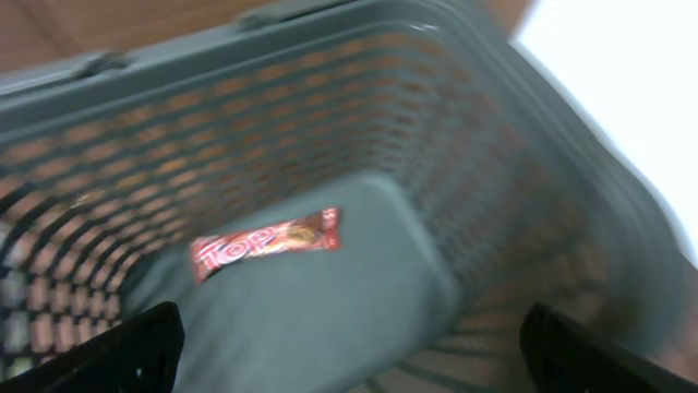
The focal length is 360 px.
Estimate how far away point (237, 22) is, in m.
0.24
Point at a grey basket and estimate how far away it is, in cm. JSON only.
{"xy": [545, 186], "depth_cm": 25.1}
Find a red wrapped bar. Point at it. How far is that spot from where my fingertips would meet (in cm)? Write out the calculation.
Where the fingertips would meet: at (348, 323), depth ~ 9.5 cm
Red wrapped bar: at (264, 242), depth ~ 41.1 cm
Forward = object depth - fingertip depth = 41.1 - 9.5 = 31.6 cm
Right of the fingertips ~ -10.1 cm
Down from the fingertips ~ 1.9 cm
Total distance = sqrt(forward**2 + right**2 + down**2) = sqrt(31.6**2 + (-10.1)**2 + 1.9**2) = 33.2 cm
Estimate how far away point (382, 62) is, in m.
0.32
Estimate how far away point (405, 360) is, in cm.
38.4
